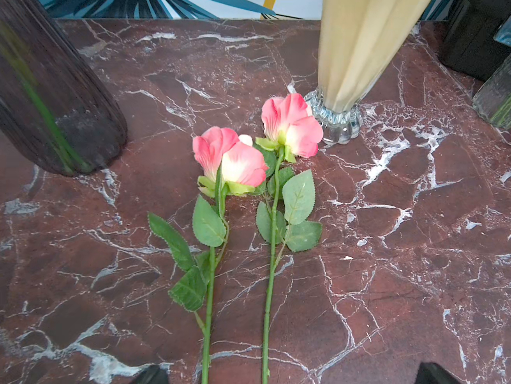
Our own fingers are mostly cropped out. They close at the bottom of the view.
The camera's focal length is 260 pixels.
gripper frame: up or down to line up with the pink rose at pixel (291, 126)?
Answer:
It's up.
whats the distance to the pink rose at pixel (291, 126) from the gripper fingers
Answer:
Something like 10.4 inches.
